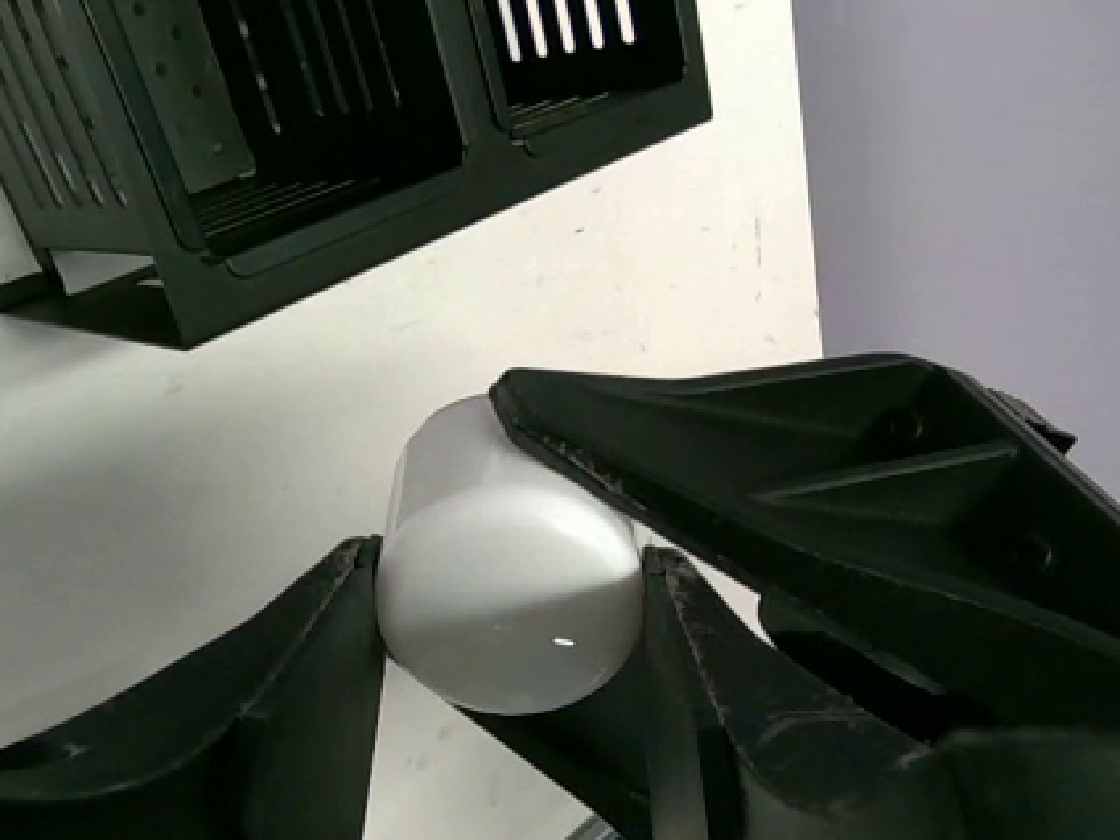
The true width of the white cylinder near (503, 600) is 39 mm.
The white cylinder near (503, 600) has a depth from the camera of 134 mm.
